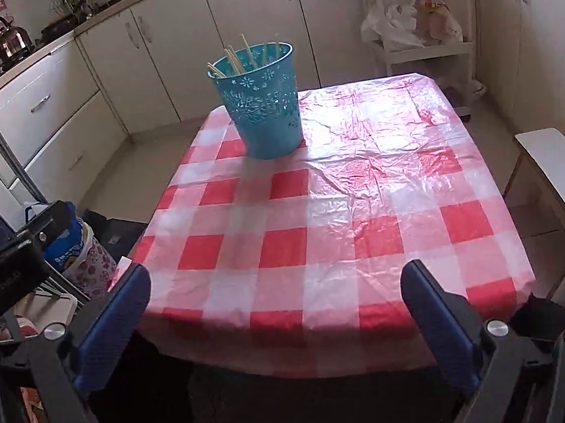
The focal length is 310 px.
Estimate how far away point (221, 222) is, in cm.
42.3
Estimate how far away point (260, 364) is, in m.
0.330
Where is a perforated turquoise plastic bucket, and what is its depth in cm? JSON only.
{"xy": [261, 98], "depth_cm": 42.7}
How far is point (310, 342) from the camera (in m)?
0.283
